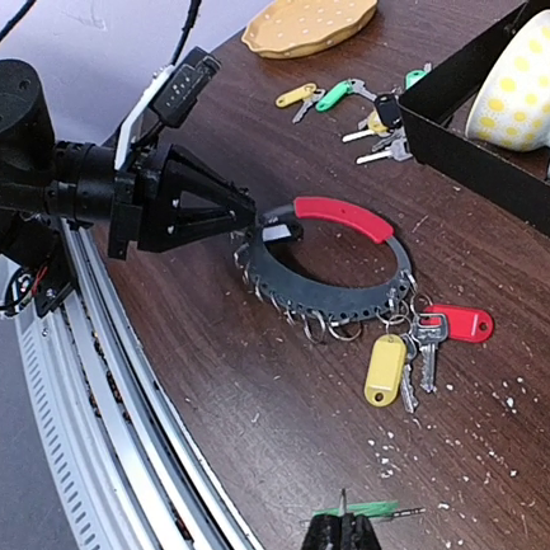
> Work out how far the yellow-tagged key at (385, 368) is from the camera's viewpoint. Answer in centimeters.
28.0cm
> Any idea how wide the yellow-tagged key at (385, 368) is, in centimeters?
2.3cm
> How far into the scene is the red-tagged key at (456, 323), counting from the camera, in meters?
0.280m
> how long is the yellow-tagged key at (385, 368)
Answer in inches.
2.0in
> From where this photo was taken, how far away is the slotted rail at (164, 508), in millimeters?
287mm
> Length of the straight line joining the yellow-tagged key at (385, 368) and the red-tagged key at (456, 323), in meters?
0.056m
